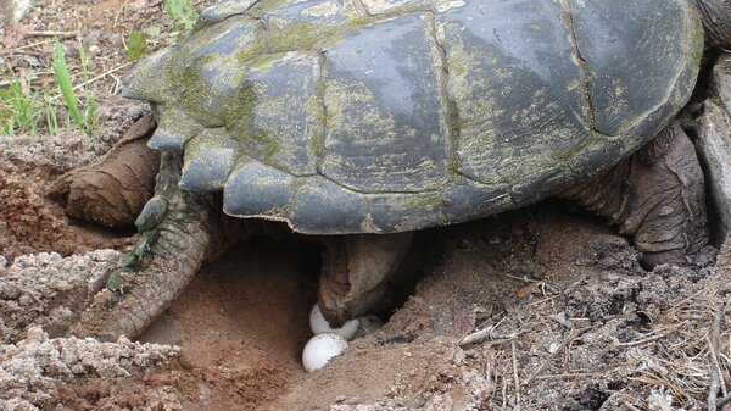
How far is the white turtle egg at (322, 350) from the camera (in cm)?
302.1
